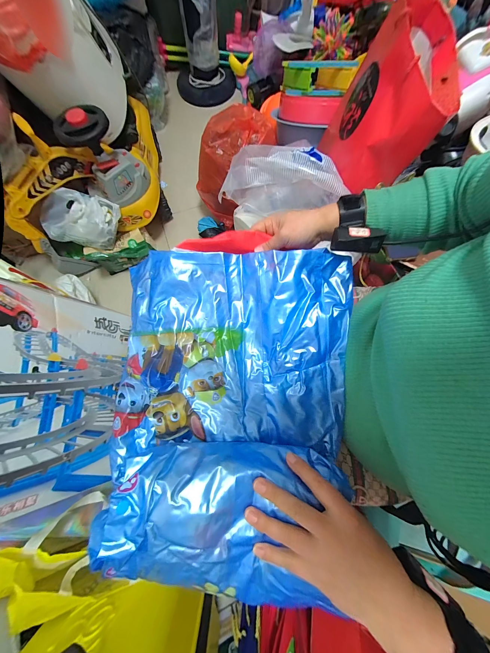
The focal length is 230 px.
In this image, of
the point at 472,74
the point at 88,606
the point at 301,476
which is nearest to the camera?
the point at 301,476

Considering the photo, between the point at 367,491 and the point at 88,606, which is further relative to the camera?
the point at 88,606

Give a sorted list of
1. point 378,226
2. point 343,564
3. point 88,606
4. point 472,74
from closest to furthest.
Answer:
point 343,564
point 378,226
point 88,606
point 472,74

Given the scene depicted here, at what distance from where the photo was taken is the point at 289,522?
9.85 inches

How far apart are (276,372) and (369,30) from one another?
1.21m

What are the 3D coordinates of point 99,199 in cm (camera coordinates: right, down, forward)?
(-44.1, -38.4, 70.5)

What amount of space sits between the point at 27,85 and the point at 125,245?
0.40 metres

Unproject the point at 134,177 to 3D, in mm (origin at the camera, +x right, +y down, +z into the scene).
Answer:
(-344, -465, 723)

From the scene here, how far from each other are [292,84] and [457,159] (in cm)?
56.3

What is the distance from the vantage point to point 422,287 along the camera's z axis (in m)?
0.24

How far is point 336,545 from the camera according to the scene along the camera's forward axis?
0.22m

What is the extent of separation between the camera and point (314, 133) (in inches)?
26.88

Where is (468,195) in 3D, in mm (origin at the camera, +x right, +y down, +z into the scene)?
(267, -156, 278)

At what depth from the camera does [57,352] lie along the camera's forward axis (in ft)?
1.60

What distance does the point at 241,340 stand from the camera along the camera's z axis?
36.1 cm

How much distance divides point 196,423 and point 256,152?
60.1 centimetres

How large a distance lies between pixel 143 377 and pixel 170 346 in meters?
0.06

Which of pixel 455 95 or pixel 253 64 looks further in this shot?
pixel 253 64

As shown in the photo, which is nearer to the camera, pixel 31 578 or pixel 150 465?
pixel 150 465

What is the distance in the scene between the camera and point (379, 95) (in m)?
0.45

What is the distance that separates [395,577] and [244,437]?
0.20 m

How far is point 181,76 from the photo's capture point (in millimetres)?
1051

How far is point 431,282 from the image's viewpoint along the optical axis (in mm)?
235
